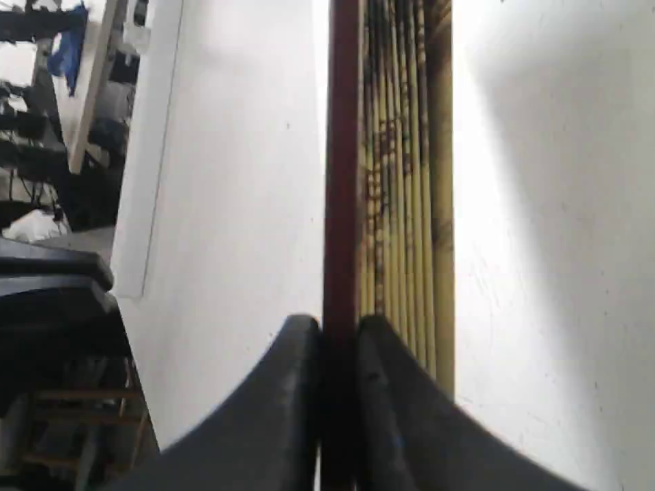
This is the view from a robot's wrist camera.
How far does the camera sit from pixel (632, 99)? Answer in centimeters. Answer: roughly 21.2 centimeters
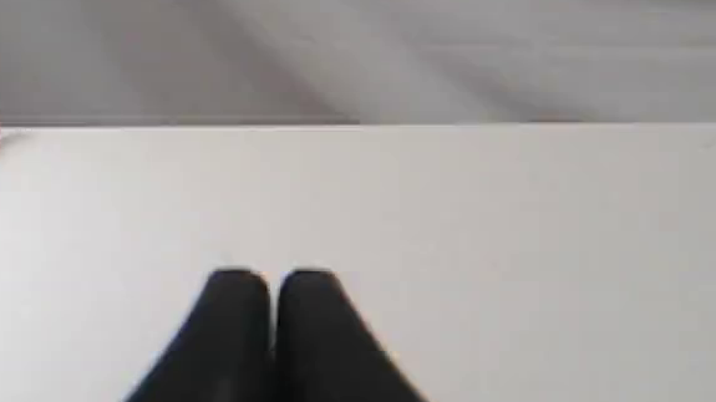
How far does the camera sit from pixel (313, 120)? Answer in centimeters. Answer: roughly 147.5 centimeters
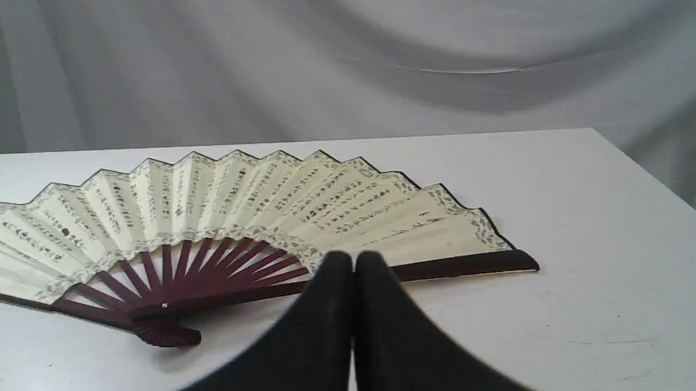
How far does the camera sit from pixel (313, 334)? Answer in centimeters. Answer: roughly 7.7 centimeters
